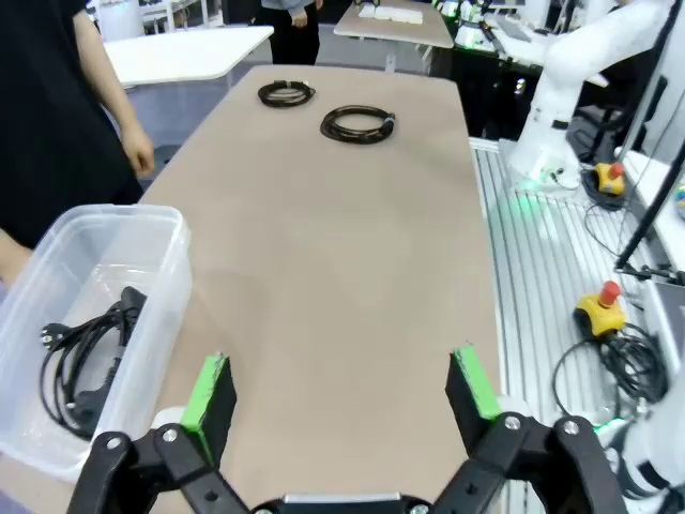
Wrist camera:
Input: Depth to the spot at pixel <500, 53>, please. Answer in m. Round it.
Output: 1.6 meters.
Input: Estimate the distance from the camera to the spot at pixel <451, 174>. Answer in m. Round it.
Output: It's about 0.7 meters away.
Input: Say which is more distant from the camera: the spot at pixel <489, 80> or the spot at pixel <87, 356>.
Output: The spot at pixel <489, 80>, it's more distant.
